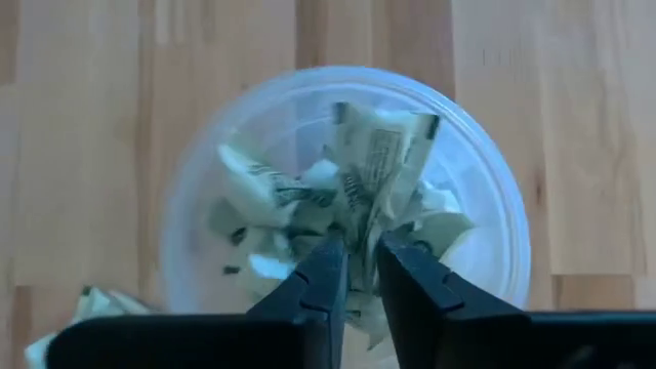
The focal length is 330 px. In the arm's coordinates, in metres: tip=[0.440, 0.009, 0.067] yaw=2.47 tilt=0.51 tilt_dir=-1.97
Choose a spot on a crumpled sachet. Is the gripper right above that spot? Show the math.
Crumpled sachet: pixel (381, 154)
Spot straight below the gripper: (364, 242)
Offset right in the image ≈ 0.006 m
Offset up in the image ≈ 0.026 m
Image right, in the arm's axes = (cos(yaw), sin(yaw)) = (cos(2.47), sin(2.47)) = (-0.783, 0.622)
Image up, in the arm's axes = (-sin(yaw), cos(yaw)) = (-0.622, -0.783)
Move = offset right · image right + offset up · image up = 0.006 · (-0.783, 0.622) + 0.026 · (-0.622, -0.783) = (-0.021, -0.017) m
Target = tip + move = (0.440, 0.009) + (-0.021, -0.017) = (0.419, -0.008) m
Distance to move = √((-0.021)² + (-0.017)²) = 0.027 m
Lined up (within 0.02 m)? 0.027 ≥ 0.02, so no
